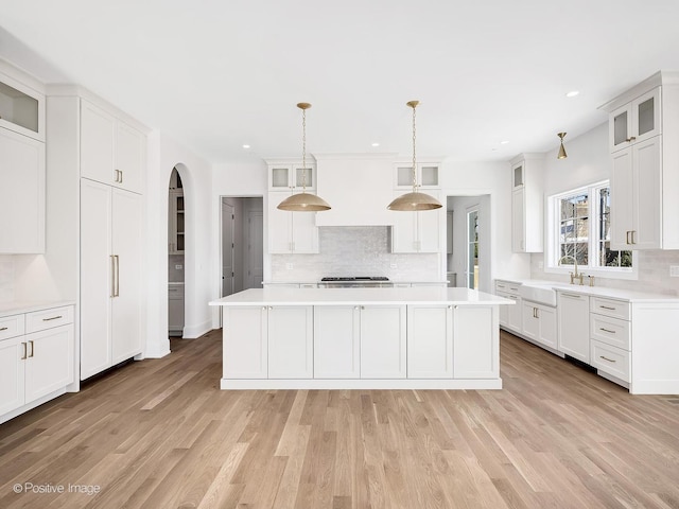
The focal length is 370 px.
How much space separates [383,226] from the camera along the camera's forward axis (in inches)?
240

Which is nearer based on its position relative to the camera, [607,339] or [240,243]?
[607,339]

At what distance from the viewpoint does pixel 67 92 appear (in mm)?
3336

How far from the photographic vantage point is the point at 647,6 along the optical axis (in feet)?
7.43

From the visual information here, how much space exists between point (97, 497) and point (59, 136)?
3.05 meters

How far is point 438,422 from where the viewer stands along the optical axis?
8.87ft

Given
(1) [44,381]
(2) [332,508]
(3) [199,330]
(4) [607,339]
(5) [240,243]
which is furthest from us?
(5) [240,243]

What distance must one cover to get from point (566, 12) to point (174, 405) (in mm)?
4023

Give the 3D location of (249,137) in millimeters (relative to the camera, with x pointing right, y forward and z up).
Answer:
(-1176, 4793, 1538)

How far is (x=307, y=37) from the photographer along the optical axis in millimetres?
2586

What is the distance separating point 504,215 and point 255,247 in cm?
507

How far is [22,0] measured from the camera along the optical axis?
2.19 metres

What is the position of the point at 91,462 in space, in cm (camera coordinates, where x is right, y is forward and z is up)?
(-149, 219, -125)

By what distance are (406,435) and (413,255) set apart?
3.91 metres

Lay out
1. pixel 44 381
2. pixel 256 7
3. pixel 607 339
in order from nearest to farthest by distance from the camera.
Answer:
pixel 256 7, pixel 44 381, pixel 607 339

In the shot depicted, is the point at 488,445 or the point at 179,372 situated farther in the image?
the point at 179,372

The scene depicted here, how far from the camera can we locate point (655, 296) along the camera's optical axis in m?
3.40

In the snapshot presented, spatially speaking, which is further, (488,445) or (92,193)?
(92,193)

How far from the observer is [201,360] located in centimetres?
438

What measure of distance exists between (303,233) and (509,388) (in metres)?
3.64

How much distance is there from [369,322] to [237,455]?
1586mm

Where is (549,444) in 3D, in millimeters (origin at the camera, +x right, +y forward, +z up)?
(1370, 2389, -1245)

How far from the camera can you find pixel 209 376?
12.4 ft
